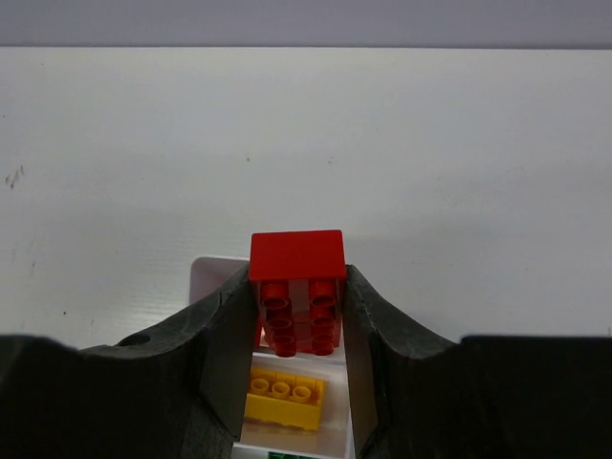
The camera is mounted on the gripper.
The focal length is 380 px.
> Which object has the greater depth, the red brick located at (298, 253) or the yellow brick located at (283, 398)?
the yellow brick
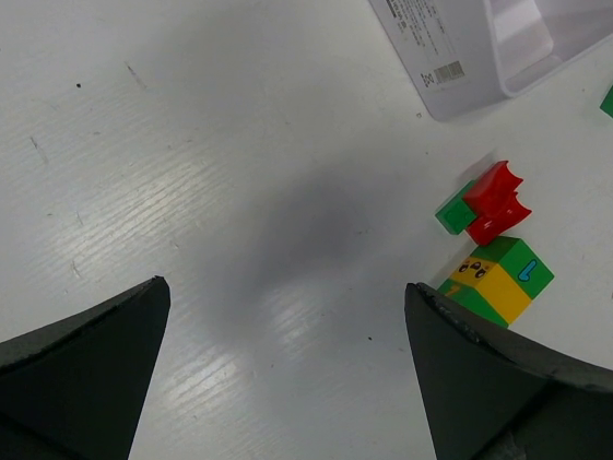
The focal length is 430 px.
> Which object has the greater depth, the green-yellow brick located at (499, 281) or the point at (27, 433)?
the green-yellow brick located at (499, 281)
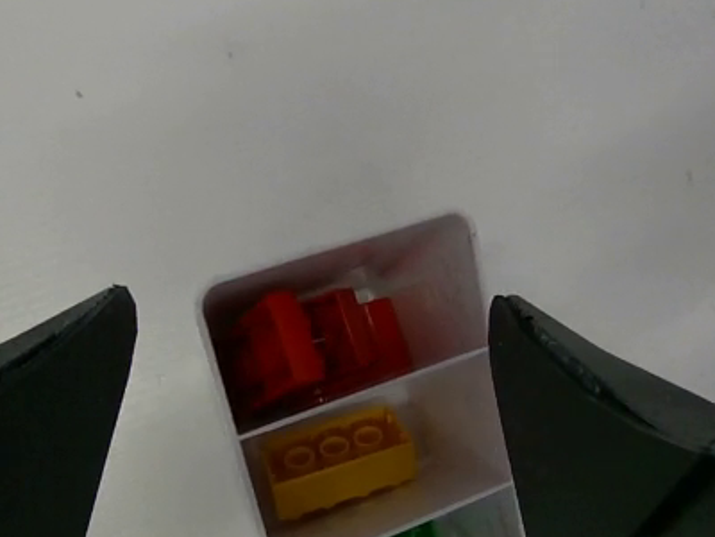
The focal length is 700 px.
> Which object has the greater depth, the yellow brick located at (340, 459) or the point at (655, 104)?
the point at (655, 104)
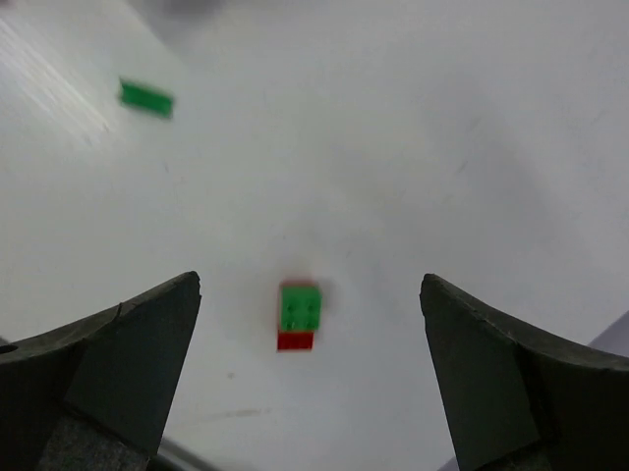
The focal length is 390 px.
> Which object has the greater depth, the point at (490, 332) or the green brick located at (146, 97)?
the green brick located at (146, 97)
